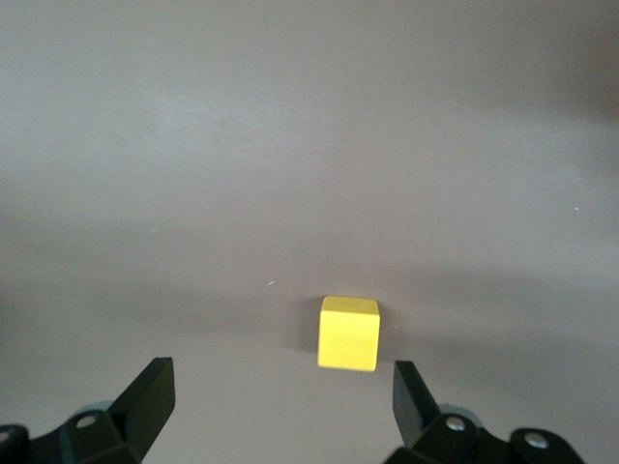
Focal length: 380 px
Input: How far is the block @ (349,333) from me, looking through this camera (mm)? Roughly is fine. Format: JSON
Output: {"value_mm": 315}
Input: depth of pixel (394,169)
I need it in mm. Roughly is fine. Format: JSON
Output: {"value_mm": 338}
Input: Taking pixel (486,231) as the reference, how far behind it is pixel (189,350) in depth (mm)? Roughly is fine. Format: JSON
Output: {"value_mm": 50}
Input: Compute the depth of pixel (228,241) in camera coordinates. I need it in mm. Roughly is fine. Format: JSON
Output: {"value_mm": 366}
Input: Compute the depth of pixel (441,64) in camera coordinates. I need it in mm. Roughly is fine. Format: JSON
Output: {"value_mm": 322}
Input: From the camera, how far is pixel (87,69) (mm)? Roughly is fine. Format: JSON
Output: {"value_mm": 361}
